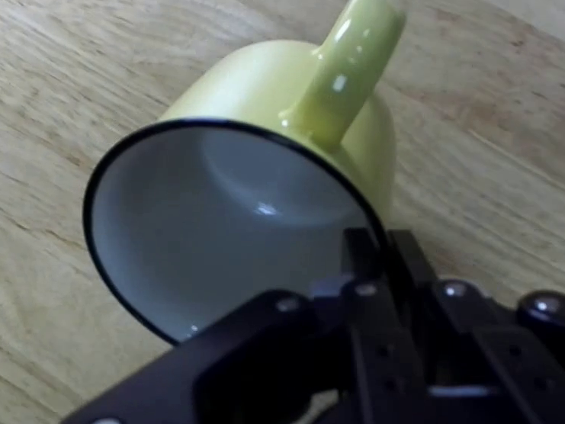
Input: Is the gap between the camera and point [98, 155] smaller than 100 mm? (Y/N)
Output: N.
Input: Tell me: point [359, 290] or point [518, 64], which is nearer the camera?
Output: Point [359, 290].
Input: Point [83, 391] closer than 100 mm to the lens? (Y/N)
Output: N.
Input: Tell me how far into the scene point [162, 405] sits, measured from the camera. I need it in millimetres. Roughly is fine.
Output: Approximately 91 mm.
Input: Depth reading at point [486, 43]? I need it in millimetres. Roughly is fine.
Output: Approximately 243 mm.
Input: Please tell me the depth of point [540, 191] as seen from the camera. I need it in millimetres. Roughly is fine.
Output: Approximately 239 mm.
Input: Between point [162, 405] and point [486, 43], how far is it? I need it in millimetres. Roughly is fine.
Output: Approximately 214 mm.
